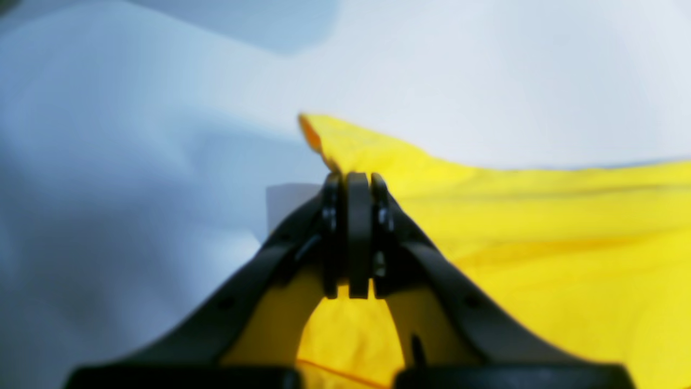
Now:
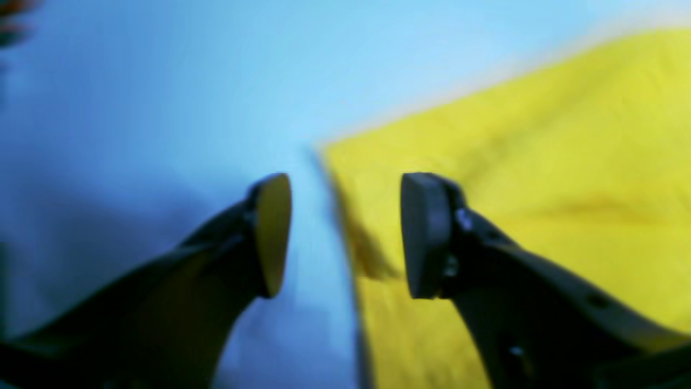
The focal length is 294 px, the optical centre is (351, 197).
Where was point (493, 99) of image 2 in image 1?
hidden
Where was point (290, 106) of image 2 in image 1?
[239, 250]
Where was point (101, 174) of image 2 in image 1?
out of view
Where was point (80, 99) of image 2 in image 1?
out of view
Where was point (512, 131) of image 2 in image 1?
hidden
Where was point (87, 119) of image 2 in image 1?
out of view
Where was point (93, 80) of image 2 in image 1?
out of view
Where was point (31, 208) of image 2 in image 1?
out of view
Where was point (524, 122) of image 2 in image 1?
hidden
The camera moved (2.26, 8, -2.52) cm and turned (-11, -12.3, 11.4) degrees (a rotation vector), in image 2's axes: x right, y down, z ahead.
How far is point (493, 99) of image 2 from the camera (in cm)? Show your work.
Match in image 1: hidden, so can't triangulate
Estimated depth ≈ 20.9 cm
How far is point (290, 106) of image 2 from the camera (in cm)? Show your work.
Match in image 1: (239, 250)
Lens distortion: small
Corrected for the turn = (239, 250) rotated by (11, 12.3, -11.4) degrees = (314, 205)
Parallax in y = 205 - 106 = 99 px
Pixels from centre = 205 - 197 = 8 px
Depth = (focal length × move down - pixels from centre × move ahead) / parallax = (294 × 8 - 8 × (-2.52)) / 99 = (2352 - (-20.16)) / 99 = 2372.16 / 99 = 24.0 cm
